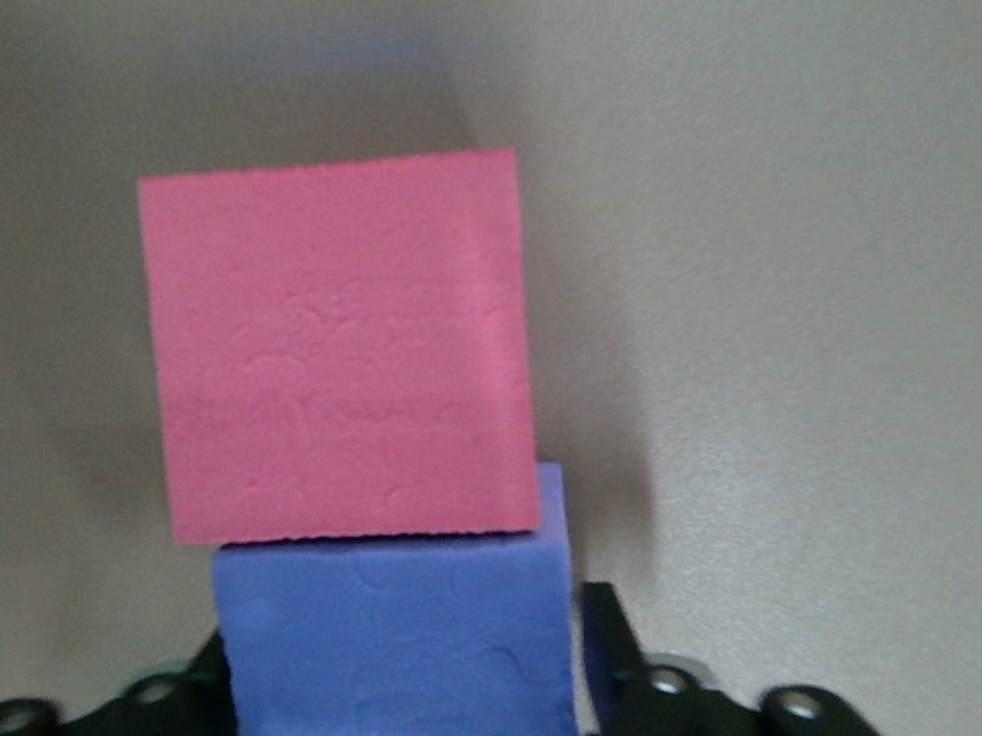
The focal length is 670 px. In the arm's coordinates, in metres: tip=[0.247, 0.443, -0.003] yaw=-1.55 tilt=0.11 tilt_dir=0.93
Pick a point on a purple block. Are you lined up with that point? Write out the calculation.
Purple block: at (395, 653)
Spot straight below the gripper: (431, 605)
Error right in the picture ≈ 0.001 m
Error up in the picture ≈ 0.012 m (measured in the arm's xy plane; from this camera angle, the point appears below the landing spot)
Picture right, in the arm's axes = (cos(yaw), sin(yaw)) = (cos(-1.55), sin(-1.55)) = (0.021, -1.000)
Picture up, in the arm's axes = (-sin(yaw), cos(yaw)) = (1.000, 0.021)
Move = error right × picture right + error up × picture up = 0.001 × (0.021, -1.000) + 0.012 × (1.000, 0.021) = (0.012, -0.001) m
New position = tip + move = (0.247, 0.443) + (0.012, -0.001) = (0.259, 0.442) m
Length of the move = √(0.012² + (-0.001)²) = 0.012 m
Lined up (within 0.02 m)? 0.012 < 0.02, so yes
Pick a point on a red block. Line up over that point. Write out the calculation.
Red block: at (343, 340)
Spot straight below the gripper: (431, 605)
Error right in the picture ≈ -0.006 m
Error up in the picture ≈ 0.066 m
Picture right, in the arm's axes = (cos(yaw), sin(yaw)) = (cos(-1.55), sin(-1.55)) = (0.021, -1.000)
Picture up, in the arm's axes = (-sin(yaw), cos(yaw)) = (1.000, 0.021)
Move = error right × picture right + error up × picture up = -0.006 × (0.021, -1.000) + 0.066 × (1.000, 0.021) = (0.066, 0.007) m
New position = tip + move = (0.247, 0.443) + (0.066, 0.007) = (0.313, 0.450) m
Length of the move = √(0.066² + 0.007²) = 0.066 m
Lined up before the move (within 0.02 m)? 0.066 ≥ 0.02, so no
